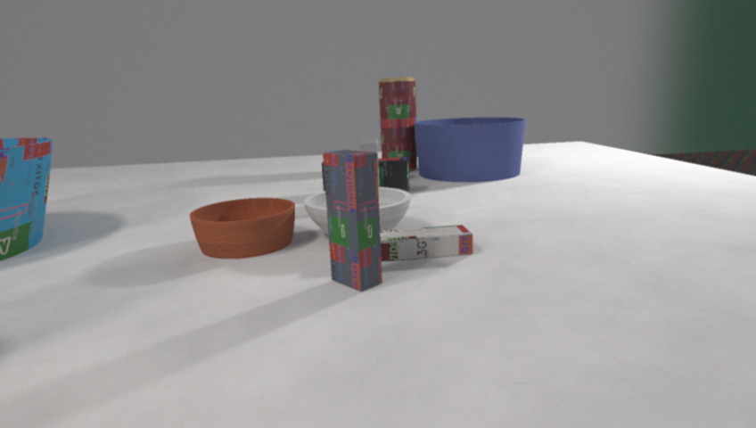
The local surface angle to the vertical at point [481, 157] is 4°.
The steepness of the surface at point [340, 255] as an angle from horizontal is 90°.
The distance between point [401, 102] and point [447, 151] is 11.4 centimetres.
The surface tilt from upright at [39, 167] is 15°.
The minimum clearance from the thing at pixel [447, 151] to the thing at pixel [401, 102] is 0.5 centimetres.
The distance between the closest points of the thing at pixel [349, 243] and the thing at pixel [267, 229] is 7.4 centimetres.
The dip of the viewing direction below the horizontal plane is 14°.
